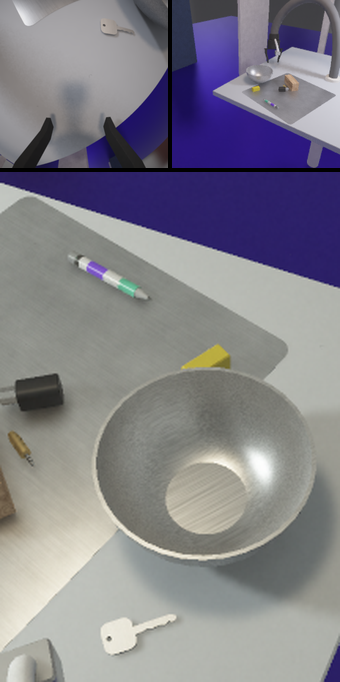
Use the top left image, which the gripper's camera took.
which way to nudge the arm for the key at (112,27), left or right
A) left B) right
B

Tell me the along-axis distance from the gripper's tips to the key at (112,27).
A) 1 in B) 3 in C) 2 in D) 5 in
C

